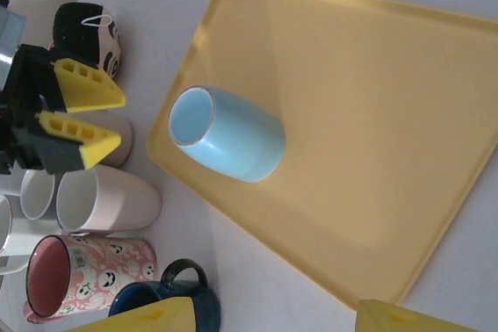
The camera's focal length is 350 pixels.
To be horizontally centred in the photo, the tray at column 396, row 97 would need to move left.
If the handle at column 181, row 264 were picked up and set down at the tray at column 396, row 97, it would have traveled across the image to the right.
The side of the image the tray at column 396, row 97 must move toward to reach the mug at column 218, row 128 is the left.
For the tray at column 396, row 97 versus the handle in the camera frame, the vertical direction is up.
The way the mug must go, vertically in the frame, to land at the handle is down.
